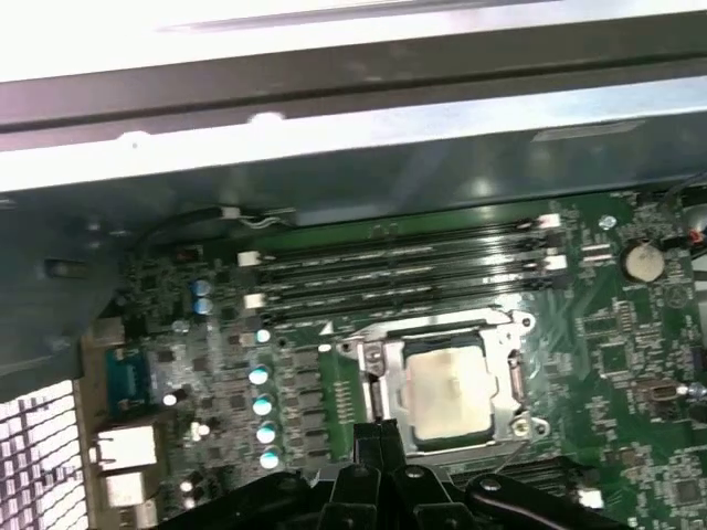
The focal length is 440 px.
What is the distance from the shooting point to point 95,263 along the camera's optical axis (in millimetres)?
160

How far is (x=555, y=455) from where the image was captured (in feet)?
0.74

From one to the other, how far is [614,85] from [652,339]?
0.662ft

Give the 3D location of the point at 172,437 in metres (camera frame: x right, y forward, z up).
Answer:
(-0.089, 0.217, -0.084)

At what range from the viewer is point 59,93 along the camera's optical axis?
75 mm

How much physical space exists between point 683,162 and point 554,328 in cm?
9.5

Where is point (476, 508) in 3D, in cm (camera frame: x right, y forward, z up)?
(2.9, 10.1, -5.6)

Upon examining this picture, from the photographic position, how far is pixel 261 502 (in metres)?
0.10

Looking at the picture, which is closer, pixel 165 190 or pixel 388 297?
pixel 165 190

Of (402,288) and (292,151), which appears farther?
(402,288)

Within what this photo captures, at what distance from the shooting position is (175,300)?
22.1 centimetres

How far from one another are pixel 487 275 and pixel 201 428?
0.16 metres

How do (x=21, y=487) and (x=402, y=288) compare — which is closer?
(x=21, y=487)

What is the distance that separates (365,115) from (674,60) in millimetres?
58

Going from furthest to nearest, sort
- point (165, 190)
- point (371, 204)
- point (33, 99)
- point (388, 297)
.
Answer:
point (388, 297) → point (371, 204) → point (165, 190) → point (33, 99)

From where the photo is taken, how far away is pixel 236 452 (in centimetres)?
21.9

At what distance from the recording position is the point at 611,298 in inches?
9.09

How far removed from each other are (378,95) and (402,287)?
0.505 ft

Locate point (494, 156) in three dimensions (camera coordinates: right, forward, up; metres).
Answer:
(0.045, 0.138, 0.036)

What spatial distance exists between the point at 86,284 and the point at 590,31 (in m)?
0.17

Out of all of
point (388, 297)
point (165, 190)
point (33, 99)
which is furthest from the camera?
point (388, 297)

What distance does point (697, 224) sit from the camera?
0.25m

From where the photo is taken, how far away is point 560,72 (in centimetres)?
7.9
